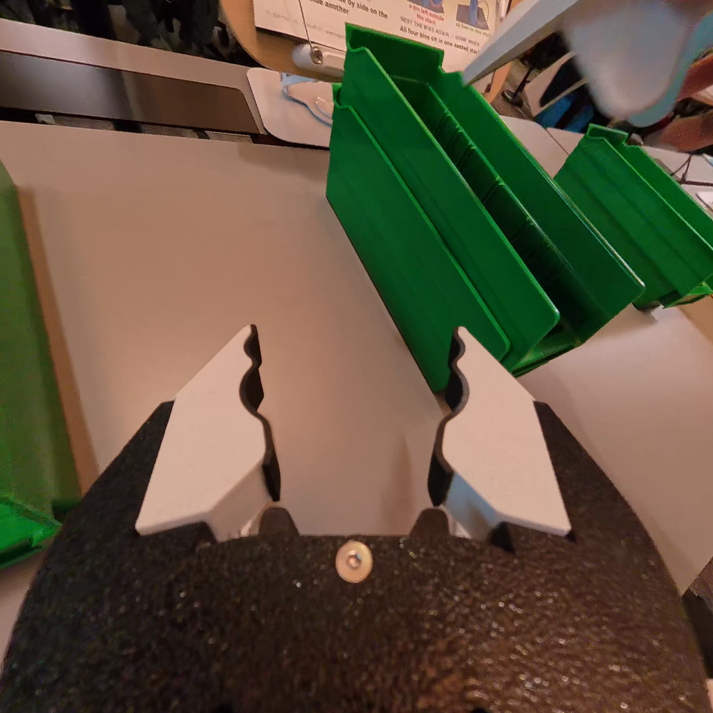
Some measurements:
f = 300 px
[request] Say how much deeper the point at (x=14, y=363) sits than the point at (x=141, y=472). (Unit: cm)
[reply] Approx. 7.5 centimeters
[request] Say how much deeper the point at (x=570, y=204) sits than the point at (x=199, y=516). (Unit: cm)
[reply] Approx. 15.9 centimeters
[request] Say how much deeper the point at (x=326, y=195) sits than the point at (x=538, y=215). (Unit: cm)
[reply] Approx. 11.1 centimeters
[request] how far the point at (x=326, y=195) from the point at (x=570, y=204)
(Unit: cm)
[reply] Approx. 24.5 centimeters
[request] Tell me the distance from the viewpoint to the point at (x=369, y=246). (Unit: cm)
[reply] Approx. 29.6 centimeters
